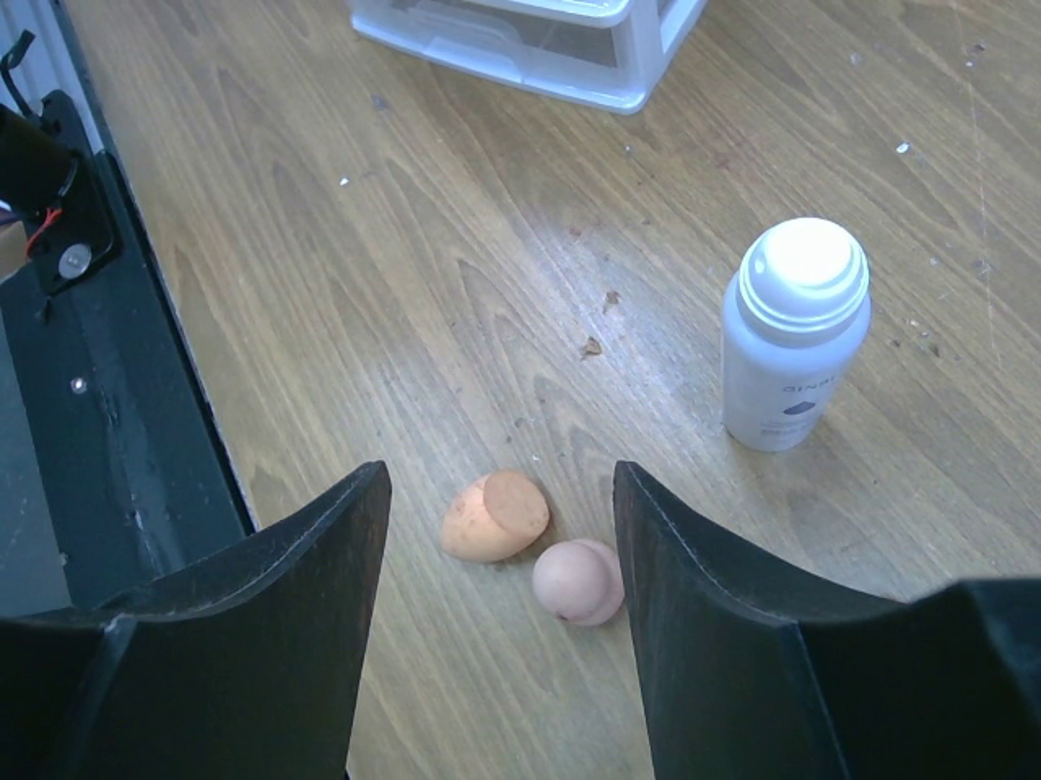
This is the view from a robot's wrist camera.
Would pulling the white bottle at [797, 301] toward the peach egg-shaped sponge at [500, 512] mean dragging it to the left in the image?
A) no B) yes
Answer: B) yes
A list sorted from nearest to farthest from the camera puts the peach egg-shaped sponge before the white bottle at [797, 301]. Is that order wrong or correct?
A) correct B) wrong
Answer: B) wrong
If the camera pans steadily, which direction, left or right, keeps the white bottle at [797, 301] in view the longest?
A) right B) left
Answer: A) right
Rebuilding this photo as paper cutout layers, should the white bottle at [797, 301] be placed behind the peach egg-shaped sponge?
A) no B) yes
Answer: A) no
